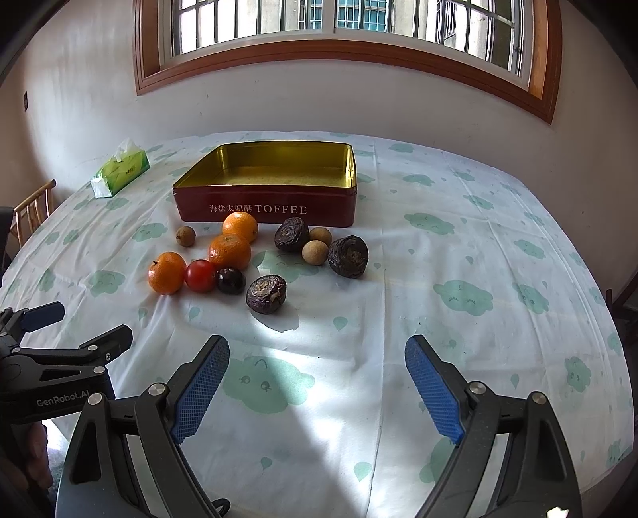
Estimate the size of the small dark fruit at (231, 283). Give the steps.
Actual span ≈ 2.4 cm
Edge pixels: (231, 267), (231, 294)
Apparent span = 294 − 267 = 27 px
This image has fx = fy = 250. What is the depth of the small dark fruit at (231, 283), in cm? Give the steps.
Depth = focal length × actual span / apparent span = 250 × 2.4 / 27 = 22.2 cm
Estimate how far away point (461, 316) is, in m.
0.201
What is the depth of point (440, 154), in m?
0.523
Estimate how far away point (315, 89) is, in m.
0.593
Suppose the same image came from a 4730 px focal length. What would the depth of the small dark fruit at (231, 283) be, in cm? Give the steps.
Depth = focal length × actual span / apparent span = 4730 × 2.4 / 27 = 420.4 cm
